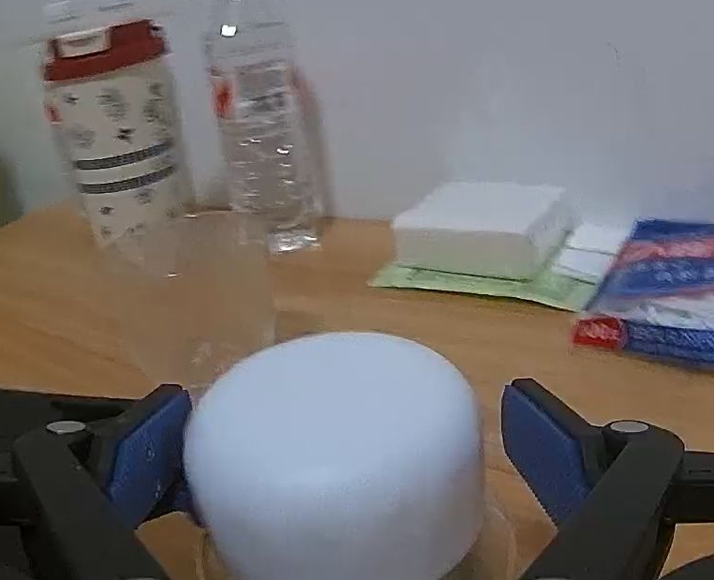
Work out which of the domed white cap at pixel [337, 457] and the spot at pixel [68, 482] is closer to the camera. the spot at pixel [68, 482]
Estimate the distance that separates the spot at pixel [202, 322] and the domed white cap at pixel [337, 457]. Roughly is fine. around 19 centimeters
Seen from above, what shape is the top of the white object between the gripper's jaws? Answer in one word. Round
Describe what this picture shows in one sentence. A gripper with blue-padded jaws is positioned around a smooth white rounded object on a wooden table, with a clear cup, two bottles, a white block on a green sheet and a blue and red packet behind it.
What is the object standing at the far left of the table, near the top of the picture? It is a cream-coloured drink bottle with a red top and dark patterns.
